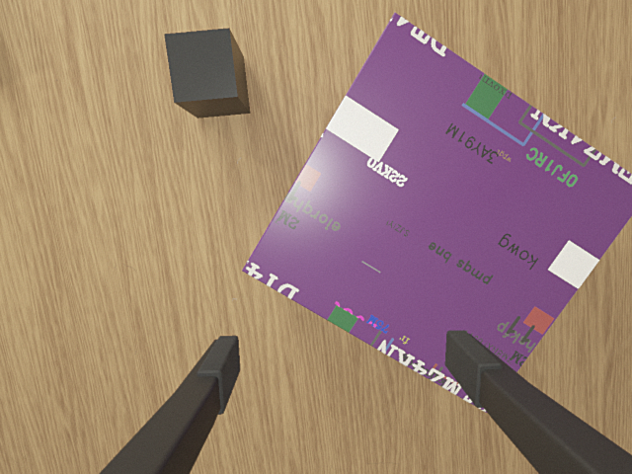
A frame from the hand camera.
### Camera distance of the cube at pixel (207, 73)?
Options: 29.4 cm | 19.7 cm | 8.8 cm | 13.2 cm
19.7 cm

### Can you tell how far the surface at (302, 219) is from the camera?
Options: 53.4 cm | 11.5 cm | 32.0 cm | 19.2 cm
19.2 cm

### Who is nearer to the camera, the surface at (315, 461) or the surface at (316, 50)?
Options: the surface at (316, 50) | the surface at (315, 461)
the surface at (316, 50)

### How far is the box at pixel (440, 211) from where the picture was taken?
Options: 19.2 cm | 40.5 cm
19.2 cm

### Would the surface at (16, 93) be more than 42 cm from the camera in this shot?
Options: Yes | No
No

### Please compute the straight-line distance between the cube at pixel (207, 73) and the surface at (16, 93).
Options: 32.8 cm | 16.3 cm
16.3 cm

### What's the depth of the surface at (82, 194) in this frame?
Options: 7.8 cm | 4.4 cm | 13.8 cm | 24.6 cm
24.6 cm

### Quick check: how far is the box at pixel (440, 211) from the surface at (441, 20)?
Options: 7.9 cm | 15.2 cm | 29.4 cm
15.2 cm

